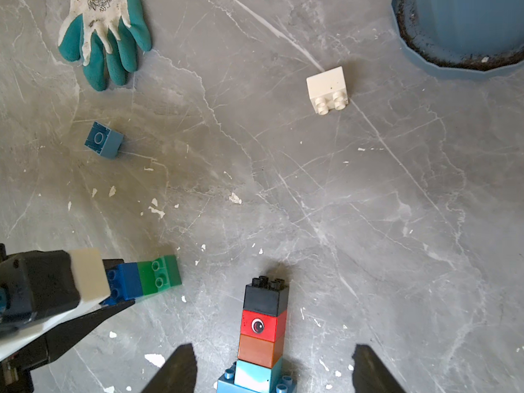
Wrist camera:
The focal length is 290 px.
1. With the camera turning leftward, would whatever is at the centre of the current view leave the shot earlier or later than the loose light blue brick @ (103, 140)?
earlier
2. If only the left half of the picture were blacked out, would the loose light blue brick @ (103, 140) be mostly blacked out too?
yes
